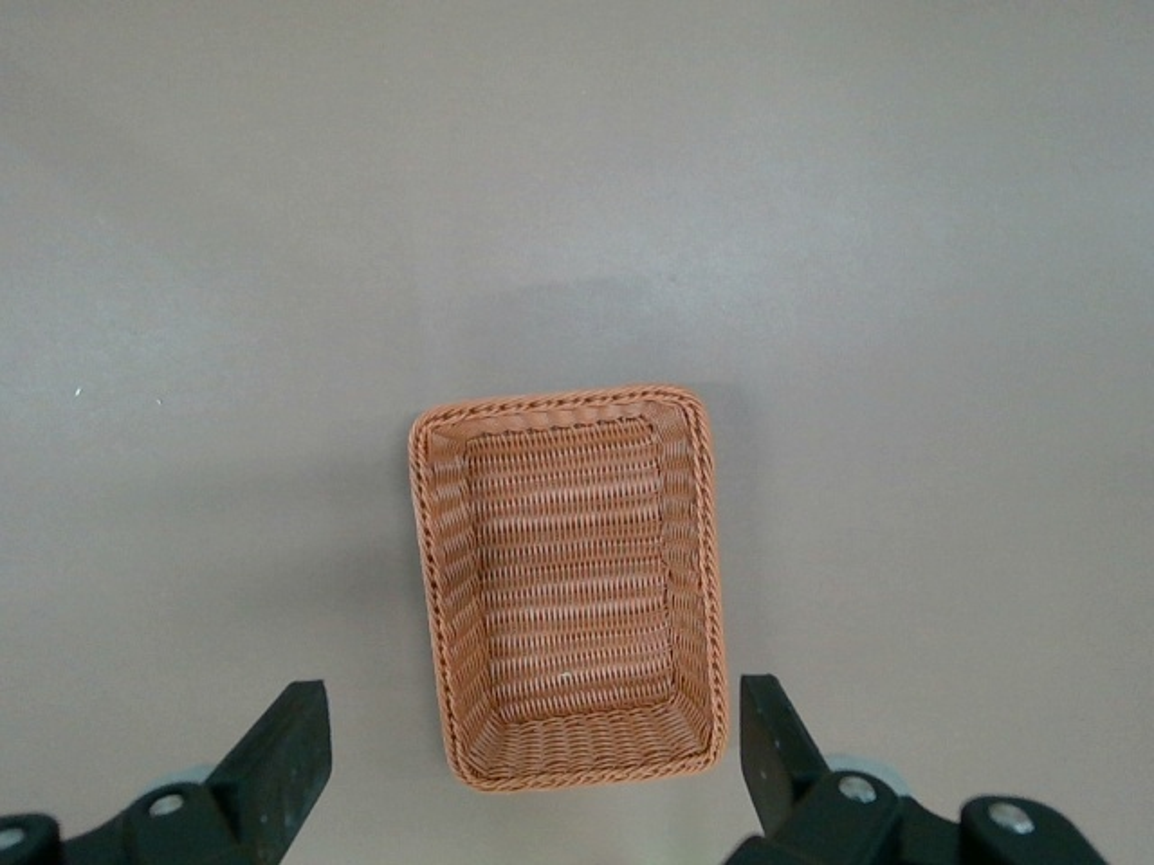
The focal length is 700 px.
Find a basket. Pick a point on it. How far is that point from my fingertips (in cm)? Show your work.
Where the fingertips would meet: pixel (535, 689), depth: about 16.4 cm
Basket: pixel (563, 505), depth: about 63.1 cm
Forward = object depth - fingertip depth = 63.1 - 16.4 = 46.7 cm
Right of the fingertips: about -0.5 cm
Down from the fingertips: about 0.4 cm
Distance = sqrt(forward^2 + right^2 + down^2) = sqrt(46.7^2 + (-0.5)^2 + 0.4^2) = 46.7 cm
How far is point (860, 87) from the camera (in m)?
0.586
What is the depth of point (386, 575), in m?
0.640
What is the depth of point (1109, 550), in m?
0.634
